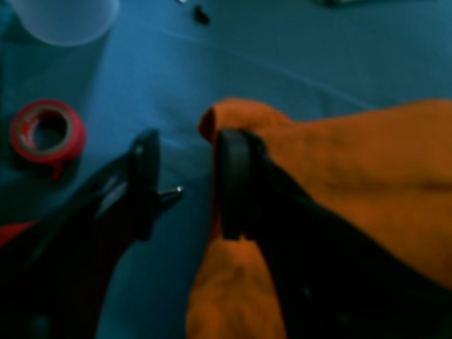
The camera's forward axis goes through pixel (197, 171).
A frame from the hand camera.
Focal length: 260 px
Q1. Give three numbers, x, y, z, in m: the position of the red tape roll relative to the camera, with axes x right, y up, z forward.
A1. -0.113, 0.046, 0.186

Q2. x, y, z in m of the plastic cup relative to the camera (x right, y up, z forward)?
A2. -0.100, 0.115, 0.196

